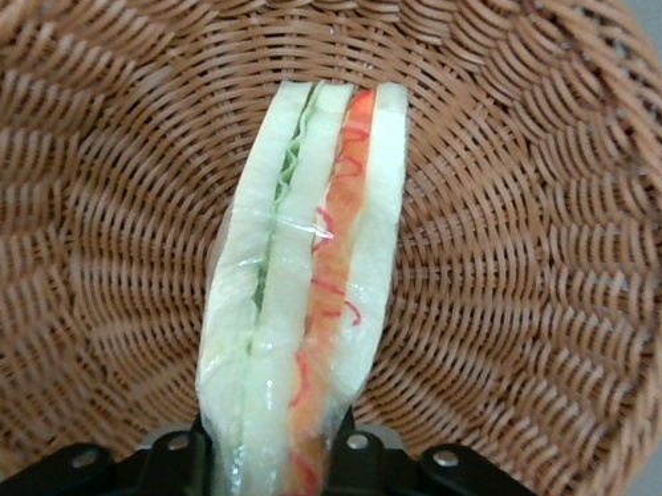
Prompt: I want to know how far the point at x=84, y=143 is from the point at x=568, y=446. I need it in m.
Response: I'd say 0.239 metres.

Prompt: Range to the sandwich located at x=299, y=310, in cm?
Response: Looks like 14.1 centimetres.

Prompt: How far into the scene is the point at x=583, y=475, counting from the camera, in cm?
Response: 20.1 centimetres, roughly.

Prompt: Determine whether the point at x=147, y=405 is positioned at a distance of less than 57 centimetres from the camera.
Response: Yep

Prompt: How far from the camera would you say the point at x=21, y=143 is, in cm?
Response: Maybe 20.2 centimetres.

